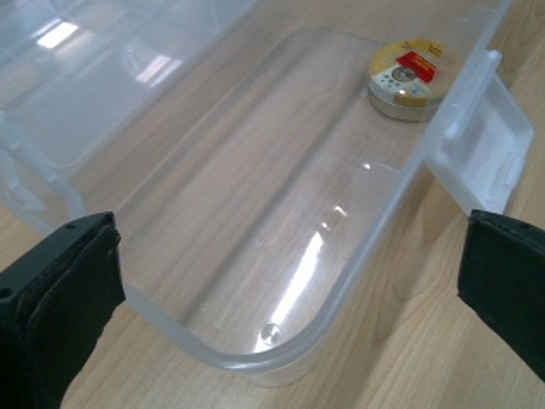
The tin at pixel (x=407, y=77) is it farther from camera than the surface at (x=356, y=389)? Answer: Yes.
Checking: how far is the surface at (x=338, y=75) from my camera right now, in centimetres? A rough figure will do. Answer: Approximately 33 centimetres.
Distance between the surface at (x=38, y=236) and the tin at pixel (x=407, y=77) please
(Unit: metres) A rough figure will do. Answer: approx 0.31 metres
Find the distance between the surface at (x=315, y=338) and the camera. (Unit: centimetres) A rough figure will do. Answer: About 21 centimetres from the camera.
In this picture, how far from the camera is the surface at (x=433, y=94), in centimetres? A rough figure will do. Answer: Close to 28 centimetres.
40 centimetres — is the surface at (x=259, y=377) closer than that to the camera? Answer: Yes.
